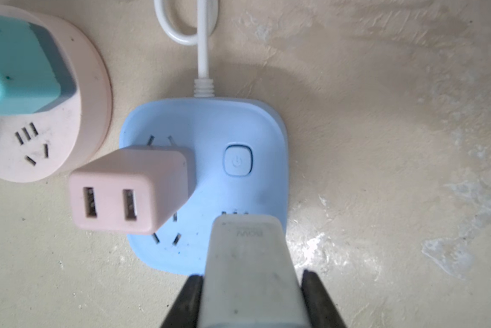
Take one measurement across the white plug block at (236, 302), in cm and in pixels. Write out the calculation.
Real size: about 2.7 cm
Edge pixels: (200, 302), (304, 302)
Size in pixels = 304 - 200 = 104 px
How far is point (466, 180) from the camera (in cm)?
16.7
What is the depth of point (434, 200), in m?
0.171
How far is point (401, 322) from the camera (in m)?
0.186
